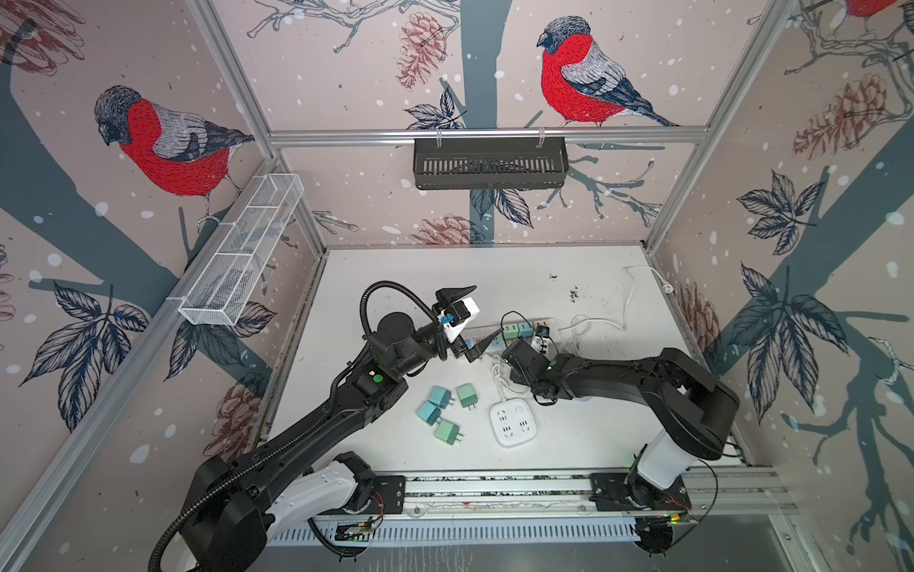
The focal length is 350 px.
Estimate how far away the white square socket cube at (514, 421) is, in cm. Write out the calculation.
Real span: about 10.7 cm
Edge pixels: (492, 427), (535, 415)
Apparent span = sqrt((535 - 492)^2 + (427 - 415)^2) = 45 px
Distance from the camera = focal length * real span / apparent span = 350 * 10.7 / 45 = 83.2 cm
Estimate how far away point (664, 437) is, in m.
0.533
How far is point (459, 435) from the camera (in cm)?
82.3
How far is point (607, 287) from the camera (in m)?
1.112
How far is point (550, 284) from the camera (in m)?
1.134
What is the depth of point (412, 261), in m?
1.204
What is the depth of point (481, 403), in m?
0.878
